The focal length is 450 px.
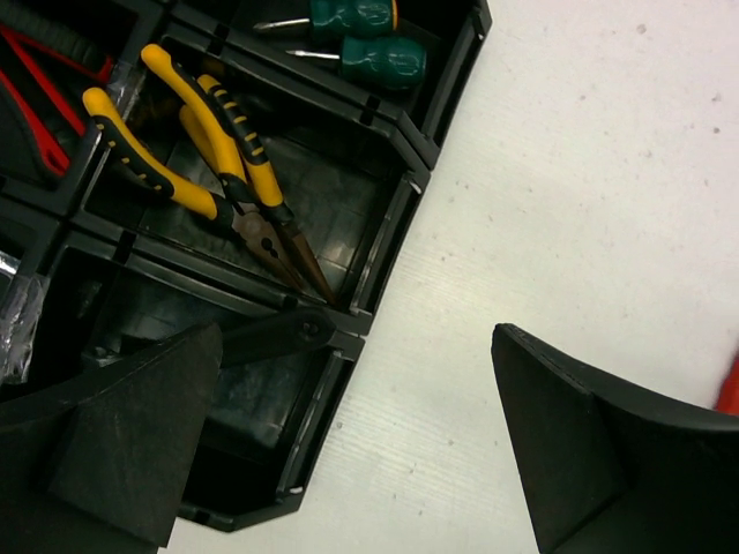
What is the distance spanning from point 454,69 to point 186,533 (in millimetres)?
362

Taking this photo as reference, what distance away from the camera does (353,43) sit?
299 millimetres

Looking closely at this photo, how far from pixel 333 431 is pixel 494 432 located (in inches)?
4.85

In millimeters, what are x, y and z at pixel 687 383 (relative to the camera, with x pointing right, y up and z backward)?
(263, -84, -372)

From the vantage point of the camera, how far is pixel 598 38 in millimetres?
362

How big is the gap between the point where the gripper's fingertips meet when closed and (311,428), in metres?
0.15

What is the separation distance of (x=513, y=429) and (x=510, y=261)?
0.767ft

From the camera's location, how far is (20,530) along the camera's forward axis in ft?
0.23

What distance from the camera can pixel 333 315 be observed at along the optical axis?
256mm

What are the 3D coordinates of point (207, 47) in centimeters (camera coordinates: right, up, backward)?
(-8.7, 12.4, -23.5)

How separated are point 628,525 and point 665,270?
1.185 feet

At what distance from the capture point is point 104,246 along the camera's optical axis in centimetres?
22.5

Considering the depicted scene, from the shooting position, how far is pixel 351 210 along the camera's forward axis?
324 millimetres

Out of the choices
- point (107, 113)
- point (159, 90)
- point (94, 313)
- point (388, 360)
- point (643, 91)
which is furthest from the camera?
point (643, 91)

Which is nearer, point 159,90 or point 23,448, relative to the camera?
point 23,448

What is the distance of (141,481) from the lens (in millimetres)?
100

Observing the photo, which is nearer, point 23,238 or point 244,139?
point 23,238

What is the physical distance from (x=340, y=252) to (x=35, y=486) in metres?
0.26

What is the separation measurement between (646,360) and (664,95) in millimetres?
221

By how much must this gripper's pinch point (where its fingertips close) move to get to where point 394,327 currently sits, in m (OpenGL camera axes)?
(0.022, -0.016, -0.181)

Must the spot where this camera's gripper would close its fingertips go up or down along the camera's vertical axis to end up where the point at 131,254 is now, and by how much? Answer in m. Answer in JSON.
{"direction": "up", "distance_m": 0.031}

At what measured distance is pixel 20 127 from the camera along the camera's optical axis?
26.0cm

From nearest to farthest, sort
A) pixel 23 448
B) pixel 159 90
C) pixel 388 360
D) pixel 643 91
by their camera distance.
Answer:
pixel 23 448
pixel 159 90
pixel 388 360
pixel 643 91

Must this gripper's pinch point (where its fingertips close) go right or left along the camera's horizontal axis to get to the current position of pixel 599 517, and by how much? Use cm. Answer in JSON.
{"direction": "right", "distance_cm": 4.7}

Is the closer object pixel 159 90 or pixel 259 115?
pixel 159 90

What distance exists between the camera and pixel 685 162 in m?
0.38

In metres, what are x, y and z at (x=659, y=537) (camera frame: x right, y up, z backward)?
(0.044, -0.039, -0.068)
